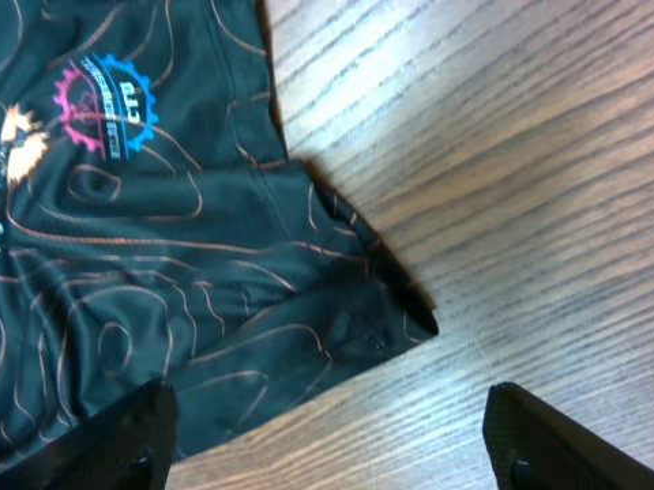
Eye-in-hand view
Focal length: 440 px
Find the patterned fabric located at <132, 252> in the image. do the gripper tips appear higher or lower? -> lower
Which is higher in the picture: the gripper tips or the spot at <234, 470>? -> the gripper tips
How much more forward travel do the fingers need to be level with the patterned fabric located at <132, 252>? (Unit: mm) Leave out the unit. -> 99
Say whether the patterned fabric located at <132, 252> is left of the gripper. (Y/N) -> Y
